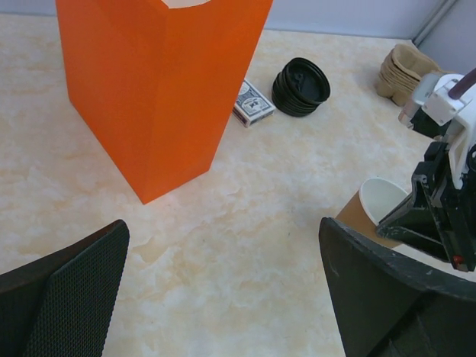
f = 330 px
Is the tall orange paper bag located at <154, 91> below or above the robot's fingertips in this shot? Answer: above
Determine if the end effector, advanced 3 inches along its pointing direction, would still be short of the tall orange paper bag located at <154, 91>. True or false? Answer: true
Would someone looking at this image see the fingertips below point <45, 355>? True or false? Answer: false
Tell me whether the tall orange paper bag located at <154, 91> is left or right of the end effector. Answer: left
